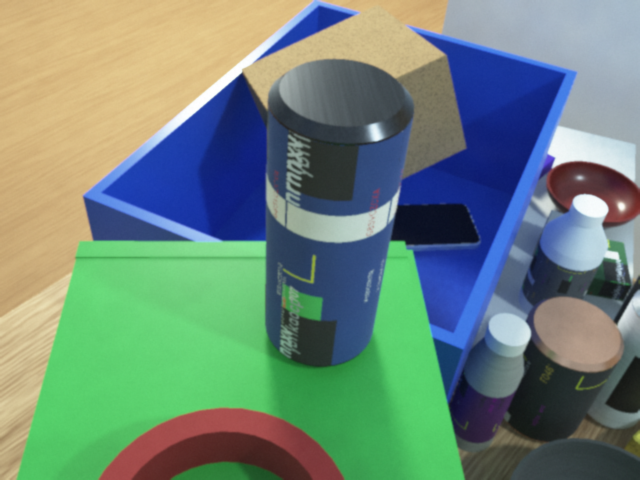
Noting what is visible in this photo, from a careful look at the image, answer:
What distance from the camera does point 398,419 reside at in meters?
0.302

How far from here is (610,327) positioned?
0.533 m

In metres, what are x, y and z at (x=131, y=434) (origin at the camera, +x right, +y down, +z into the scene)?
(-0.080, 0.082, 0.288)

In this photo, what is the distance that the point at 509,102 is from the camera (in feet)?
2.440

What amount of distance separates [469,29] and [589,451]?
0.753 m

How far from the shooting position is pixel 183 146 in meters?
0.607

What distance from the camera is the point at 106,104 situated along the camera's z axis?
2013mm

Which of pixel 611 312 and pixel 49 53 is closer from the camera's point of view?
pixel 611 312

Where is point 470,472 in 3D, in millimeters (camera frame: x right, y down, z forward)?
(123, 190, 558)

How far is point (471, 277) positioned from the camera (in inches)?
28.02

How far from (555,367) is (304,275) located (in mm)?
312

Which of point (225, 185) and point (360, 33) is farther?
point (225, 185)

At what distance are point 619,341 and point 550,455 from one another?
0.102 meters

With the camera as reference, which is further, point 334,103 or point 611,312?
point 611,312

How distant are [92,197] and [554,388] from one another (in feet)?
1.252

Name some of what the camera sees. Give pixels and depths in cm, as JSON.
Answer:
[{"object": "bottle", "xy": [489, 382], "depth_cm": 50.5}]

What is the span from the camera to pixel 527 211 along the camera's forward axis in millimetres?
799

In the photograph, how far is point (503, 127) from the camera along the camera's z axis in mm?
766
